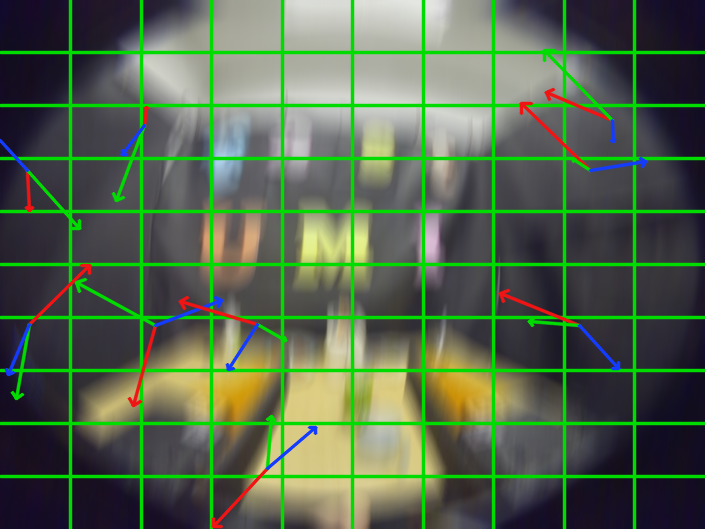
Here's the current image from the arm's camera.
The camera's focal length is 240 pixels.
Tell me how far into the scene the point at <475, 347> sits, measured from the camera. 1.083 metres
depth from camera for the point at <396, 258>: 1.048 metres
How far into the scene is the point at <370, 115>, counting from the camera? 1.134 metres
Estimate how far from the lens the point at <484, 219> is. 1.138 metres
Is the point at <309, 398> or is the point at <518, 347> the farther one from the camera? the point at <518, 347>
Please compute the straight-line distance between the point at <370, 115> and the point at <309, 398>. 1.561 metres
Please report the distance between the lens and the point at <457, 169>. 1.162 metres
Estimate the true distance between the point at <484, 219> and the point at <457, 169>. 0.361 metres
